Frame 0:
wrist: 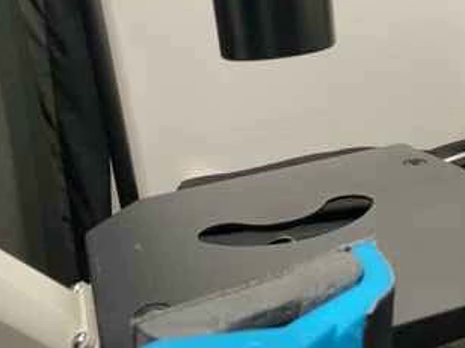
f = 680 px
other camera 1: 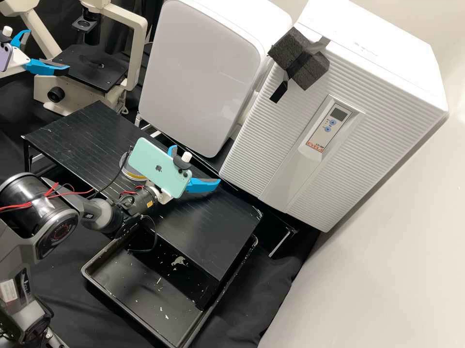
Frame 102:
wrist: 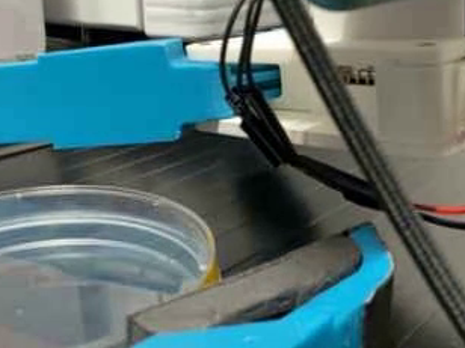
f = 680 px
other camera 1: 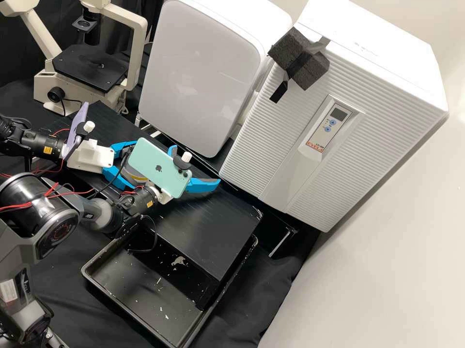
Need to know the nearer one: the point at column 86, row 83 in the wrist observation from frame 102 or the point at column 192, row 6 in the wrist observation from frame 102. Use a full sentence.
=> Between the point at column 86, row 83 in the wrist observation from frame 102 and the point at column 192, row 6 in the wrist observation from frame 102, the one more in the foreground is the point at column 86, row 83 in the wrist observation from frame 102.
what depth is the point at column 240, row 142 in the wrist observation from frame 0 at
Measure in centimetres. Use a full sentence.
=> The point at column 240, row 142 in the wrist observation from frame 0 has a depth from the camera of 103.3 cm.
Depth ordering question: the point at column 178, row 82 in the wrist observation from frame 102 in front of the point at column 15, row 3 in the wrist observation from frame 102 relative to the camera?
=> Yes.
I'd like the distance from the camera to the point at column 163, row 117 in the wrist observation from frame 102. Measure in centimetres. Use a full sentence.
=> The range from the camera to the point at column 163, row 117 in the wrist observation from frame 102 is 22.5 cm.
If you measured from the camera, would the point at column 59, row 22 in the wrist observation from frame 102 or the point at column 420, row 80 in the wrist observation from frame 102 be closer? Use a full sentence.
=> Out of the point at column 59, row 22 in the wrist observation from frame 102 and the point at column 420, row 80 in the wrist observation from frame 102, closest to the camera is the point at column 420, row 80 in the wrist observation from frame 102.
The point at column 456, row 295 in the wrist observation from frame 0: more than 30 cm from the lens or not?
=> No.
